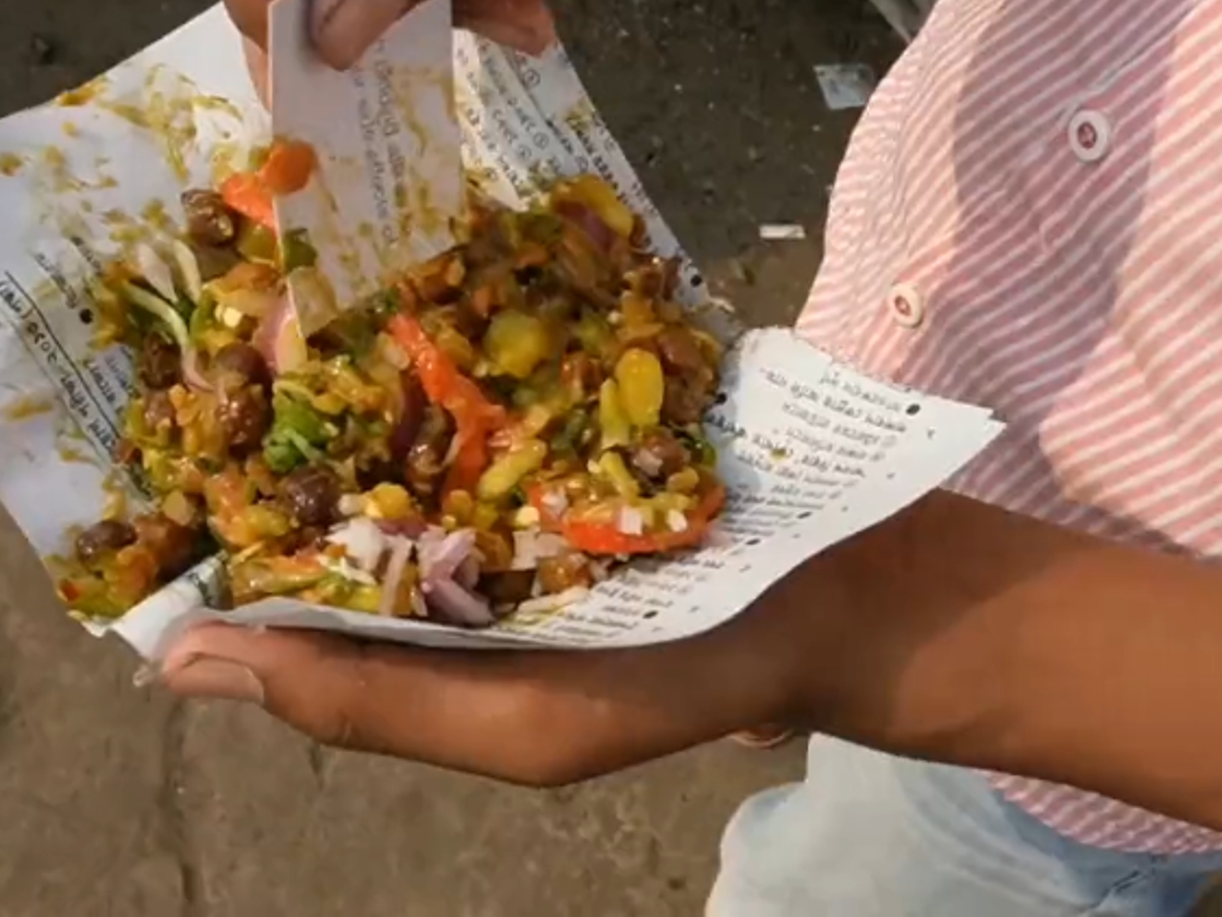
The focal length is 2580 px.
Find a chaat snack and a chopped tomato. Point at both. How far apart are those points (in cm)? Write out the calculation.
Chaat snack: at (406, 417), depth ≈ 50.4 cm
Chopped tomato: at (454, 401), depth ≈ 50.4 cm
Offset in the image plane ≈ 1.0 cm
Depth offset = 50.4 − 50.4 = 0.0 cm
Distance = √(offset in the image plane² + depth offset²) = √(1.0² + 0.0²) = 1.0 cm
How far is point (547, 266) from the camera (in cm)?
52.6
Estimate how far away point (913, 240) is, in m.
0.551
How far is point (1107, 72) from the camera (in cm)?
51.0
